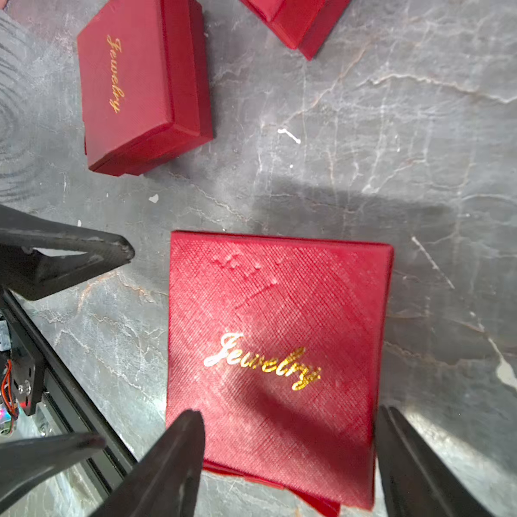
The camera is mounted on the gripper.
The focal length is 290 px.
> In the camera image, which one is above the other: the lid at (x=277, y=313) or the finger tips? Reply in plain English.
The lid at (x=277, y=313) appears above the finger tips in the camera image.
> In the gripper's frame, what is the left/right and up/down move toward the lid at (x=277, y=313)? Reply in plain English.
Move the gripper 0.5 cm left and 2.7 cm up.
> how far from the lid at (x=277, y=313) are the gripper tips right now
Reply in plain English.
Estimated at 3.3 cm.
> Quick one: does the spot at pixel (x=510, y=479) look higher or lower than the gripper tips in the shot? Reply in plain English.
The spot at pixel (x=510, y=479) is lower in the shot.
